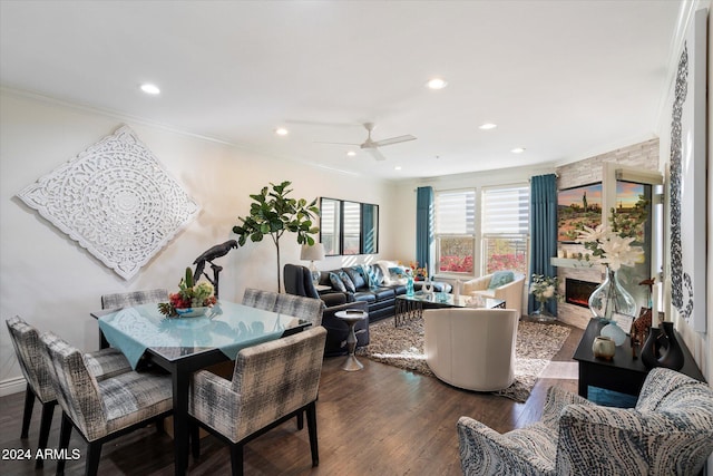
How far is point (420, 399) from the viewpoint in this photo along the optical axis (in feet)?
9.61

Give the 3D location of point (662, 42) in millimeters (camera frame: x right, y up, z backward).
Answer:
(1955, 1246, -2209)

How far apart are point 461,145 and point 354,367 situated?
3.18 m

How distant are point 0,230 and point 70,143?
3.09ft

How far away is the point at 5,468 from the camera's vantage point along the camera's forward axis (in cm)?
203

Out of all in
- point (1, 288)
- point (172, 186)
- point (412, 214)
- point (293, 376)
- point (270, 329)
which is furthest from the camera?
point (412, 214)

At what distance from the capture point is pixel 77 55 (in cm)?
240

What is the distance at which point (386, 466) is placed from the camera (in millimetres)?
2076

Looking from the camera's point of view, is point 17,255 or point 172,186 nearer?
point 17,255

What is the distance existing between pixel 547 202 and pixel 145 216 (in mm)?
5866

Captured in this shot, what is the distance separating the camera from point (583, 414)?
96 cm

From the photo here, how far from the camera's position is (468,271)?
6945mm

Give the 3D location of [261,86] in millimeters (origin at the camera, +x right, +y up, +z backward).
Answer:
(-793, 1261, -2875)

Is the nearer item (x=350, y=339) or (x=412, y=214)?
(x=350, y=339)

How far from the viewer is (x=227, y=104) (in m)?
3.25

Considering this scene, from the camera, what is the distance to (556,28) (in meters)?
2.06

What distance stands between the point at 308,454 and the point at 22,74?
352 centimetres

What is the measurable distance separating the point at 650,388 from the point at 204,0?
8.95 feet

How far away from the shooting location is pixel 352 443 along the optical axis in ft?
7.62

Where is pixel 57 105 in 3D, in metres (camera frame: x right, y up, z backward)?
(-2.74, 1.21, -3.16)

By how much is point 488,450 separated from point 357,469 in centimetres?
100

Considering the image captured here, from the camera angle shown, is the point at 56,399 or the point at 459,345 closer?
the point at 56,399

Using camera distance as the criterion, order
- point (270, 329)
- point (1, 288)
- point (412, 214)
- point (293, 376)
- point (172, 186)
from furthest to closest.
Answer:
1. point (412, 214)
2. point (172, 186)
3. point (1, 288)
4. point (270, 329)
5. point (293, 376)
